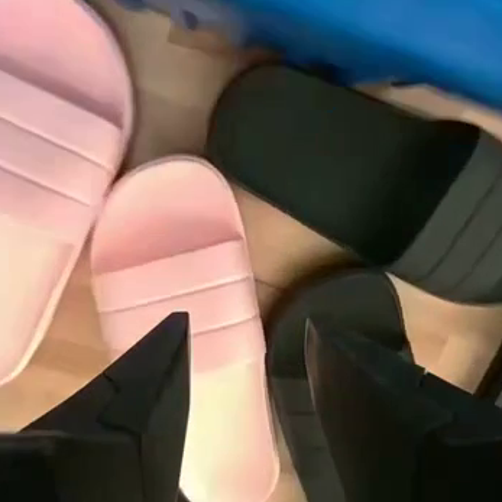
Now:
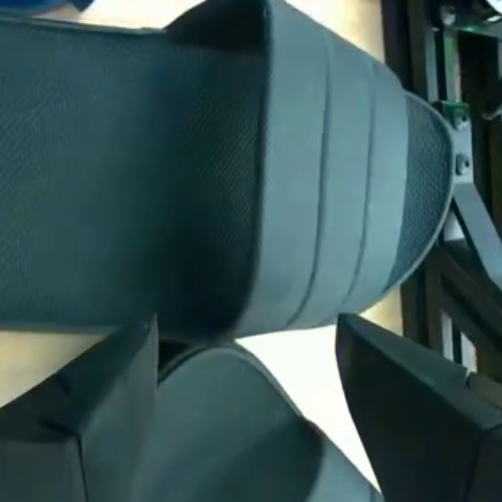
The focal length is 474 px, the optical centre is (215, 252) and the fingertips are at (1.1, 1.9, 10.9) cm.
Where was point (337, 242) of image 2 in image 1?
[460, 255]
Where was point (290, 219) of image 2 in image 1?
[438, 235]
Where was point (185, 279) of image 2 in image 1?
[377, 233]
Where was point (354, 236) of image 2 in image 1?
[473, 255]
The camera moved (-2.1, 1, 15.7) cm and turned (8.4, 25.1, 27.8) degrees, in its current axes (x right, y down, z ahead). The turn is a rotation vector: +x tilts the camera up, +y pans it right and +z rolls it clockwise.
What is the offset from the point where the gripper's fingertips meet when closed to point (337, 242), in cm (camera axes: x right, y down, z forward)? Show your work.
In image 1: (460, 255)
Lens distortion: small
With the camera's turn undone = (460, 255) rotated by (-8.4, -25.1, -27.8) degrees = (233, 264)
Parallax in x = 233 − 337 = -104 px
Pixels from centre = 233 − 215 = 18 px
Depth = (focal length × move right − pixels from centre × move ahead) / parallax = (474 × (-2.1) − 18 × 15.7) / (-104) = (-995.4 − 282.6) / (-104) = -1278 / (-104) = 12.3 cm
Right of the camera = (x − centre x) × depth / focal length = (337 − 215) × 12.3 / 474 = 3.2 cm
Down from the camera = (y − centre y) × depth / focal length = (242 − 252) × 12.3 / 474 = -0.3 cm
From the fingertips = (right, down, depth) − fingertips = (3.2, -0.3, 12.3) − (1.1, 1.9, 10.9) = (2.1, -2.2, 1.4) cm
Between the fingers? no
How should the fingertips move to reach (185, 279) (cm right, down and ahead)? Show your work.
In image 1: (377, 233)
Lens distortion: small, but the shift is too small to rely on once the turn is undone
Estimated depth ≈ 13.0 cm
Right of the camera = (x − centre x) × depth / focal length = (185 − 215) × 13.0 / 474 = -0.8 cm
Down from the camera = (y − centre y) × depth / focal length = (279 − 252) × 13.0 / 474 = 0.7 cm
From the fingertips = (right, down, depth) − fingertips = (-0.8, 0.7, 13.0) − (1.1, 1.9, 10.9) = (-1.9, -1.2, 2.1) cm
Between the fingers? no
